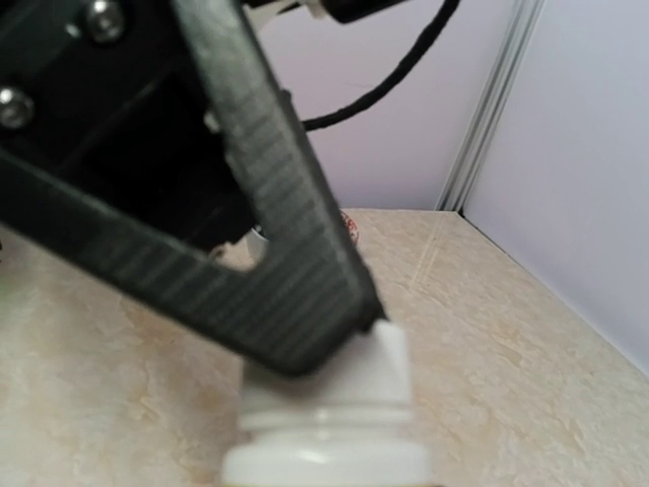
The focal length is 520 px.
Distance of the spot at pixel (348, 68) from the lens, in mm?
706 mm
Work out how far the spot at pixel (562, 148) is from the camera's viewpoint. I need it in mm.
746 mm
Compared with the spot at pixel (592, 121), is the spot at pixel (330, 345) closer to the camera? True or false?
true
How far is the spot at pixel (330, 345) from the spot at pixel (198, 403), in mm?
352 mm
